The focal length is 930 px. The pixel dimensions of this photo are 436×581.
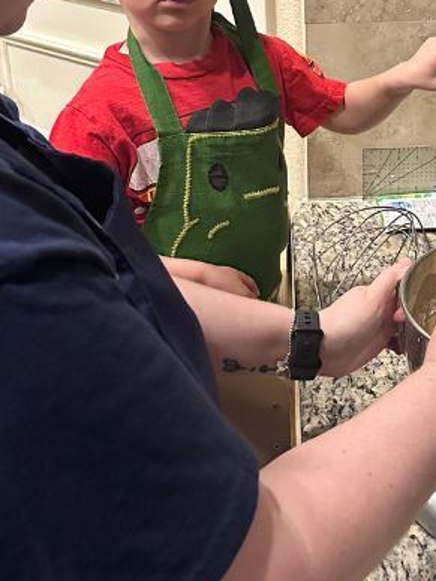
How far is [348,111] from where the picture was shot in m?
1.24

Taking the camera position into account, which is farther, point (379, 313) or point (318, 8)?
point (318, 8)

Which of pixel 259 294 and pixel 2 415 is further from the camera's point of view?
pixel 259 294

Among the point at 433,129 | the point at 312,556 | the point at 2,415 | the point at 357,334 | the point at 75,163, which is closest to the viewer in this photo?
the point at 2,415

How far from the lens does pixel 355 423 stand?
0.52 meters

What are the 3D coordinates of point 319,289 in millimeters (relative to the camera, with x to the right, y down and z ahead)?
(125, -2, 1156)

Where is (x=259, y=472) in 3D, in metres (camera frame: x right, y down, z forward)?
(0.02, 0.08, 0.44)

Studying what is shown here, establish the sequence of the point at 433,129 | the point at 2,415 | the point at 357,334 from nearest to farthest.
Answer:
the point at 2,415 < the point at 357,334 < the point at 433,129

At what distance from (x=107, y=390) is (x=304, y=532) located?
0.14 m

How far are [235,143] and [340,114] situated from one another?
201 millimetres

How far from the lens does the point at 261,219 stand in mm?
1153

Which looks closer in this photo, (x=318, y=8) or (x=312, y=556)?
(x=312, y=556)

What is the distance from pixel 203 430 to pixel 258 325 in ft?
1.38

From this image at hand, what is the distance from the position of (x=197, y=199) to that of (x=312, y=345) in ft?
1.17

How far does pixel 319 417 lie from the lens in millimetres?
925

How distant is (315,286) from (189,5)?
0.38 meters

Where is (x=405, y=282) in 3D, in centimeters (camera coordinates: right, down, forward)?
(16, -1, 79)

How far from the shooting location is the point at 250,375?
3.79 ft

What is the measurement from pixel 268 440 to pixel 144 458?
798 mm

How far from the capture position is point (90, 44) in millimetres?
2082

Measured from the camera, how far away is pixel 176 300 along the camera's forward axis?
0.59 meters

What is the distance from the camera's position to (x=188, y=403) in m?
0.40

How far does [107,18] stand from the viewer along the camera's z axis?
6.61 feet
